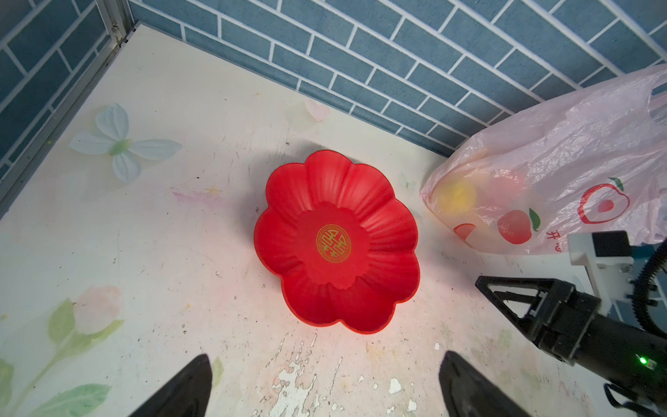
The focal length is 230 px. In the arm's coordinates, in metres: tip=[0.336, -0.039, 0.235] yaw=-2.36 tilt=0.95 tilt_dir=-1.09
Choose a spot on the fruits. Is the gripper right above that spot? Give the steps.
Fruits: pixel (455, 196)
Spot straight below the gripper: (251, 349)
Gap right in the picture ~ 0.343 m
Gap up in the picture ~ 0.239 m
Picture right, in the arm's axes = (cos(yaw), sin(yaw)) = (cos(-2.36), sin(-2.36)) = (-0.710, -0.704)
Picture up, in the arm's axes = (-sin(yaw), cos(yaw)) = (0.704, -0.710)
Move = gap right * picture right + gap up * picture up = 0.343 * (-0.710, -0.704) + 0.239 * (0.704, -0.710) = (-0.075, -0.411) m
Goal = tip + move = (0.336, -0.039) + (-0.075, -0.411) = (0.261, -0.450) m
Distance to move = sqrt((-0.075)**2 + (-0.411)**2) = 0.418 m
Lined up (within 0.02 m)? 0.418 >= 0.02, so no
